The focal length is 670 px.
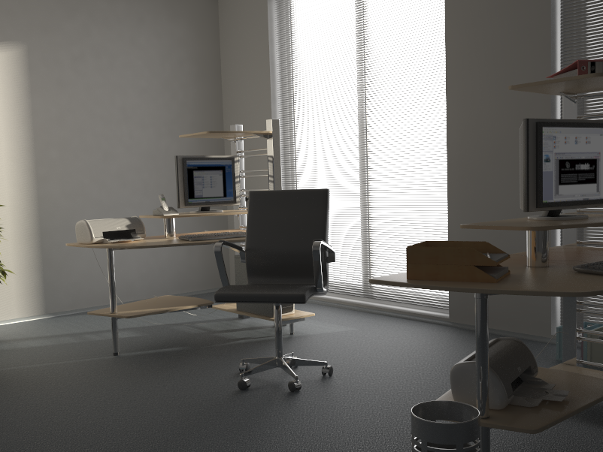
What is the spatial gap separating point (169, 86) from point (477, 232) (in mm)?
3394

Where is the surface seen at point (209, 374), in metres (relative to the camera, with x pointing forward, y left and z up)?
(3.83, 0.53, -0.86)

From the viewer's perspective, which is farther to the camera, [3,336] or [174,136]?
[174,136]

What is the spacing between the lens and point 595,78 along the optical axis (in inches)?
106

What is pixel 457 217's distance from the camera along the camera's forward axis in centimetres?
478

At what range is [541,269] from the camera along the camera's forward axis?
8.12 ft

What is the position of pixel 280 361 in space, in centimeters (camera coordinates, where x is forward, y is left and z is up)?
(365, 11, -75)

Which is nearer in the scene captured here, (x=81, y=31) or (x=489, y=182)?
(x=489, y=182)

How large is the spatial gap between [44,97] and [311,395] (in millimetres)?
3775

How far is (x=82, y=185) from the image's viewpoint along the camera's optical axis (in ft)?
19.5

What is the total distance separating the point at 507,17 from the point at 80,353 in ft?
11.8

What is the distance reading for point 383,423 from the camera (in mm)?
2949

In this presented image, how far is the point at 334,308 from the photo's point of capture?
224 inches

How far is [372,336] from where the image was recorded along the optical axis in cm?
462

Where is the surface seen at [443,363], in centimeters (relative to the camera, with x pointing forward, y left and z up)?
(389, -83, -81)

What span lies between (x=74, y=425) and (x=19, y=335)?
2.29 m

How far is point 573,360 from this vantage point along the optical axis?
3286mm

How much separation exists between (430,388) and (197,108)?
4203 millimetres

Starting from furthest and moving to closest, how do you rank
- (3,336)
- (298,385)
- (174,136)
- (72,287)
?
(174,136) > (72,287) > (3,336) > (298,385)

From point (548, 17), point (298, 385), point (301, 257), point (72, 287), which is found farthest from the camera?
point (72, 287)

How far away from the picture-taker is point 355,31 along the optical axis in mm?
5675

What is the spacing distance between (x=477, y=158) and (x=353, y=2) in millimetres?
1812
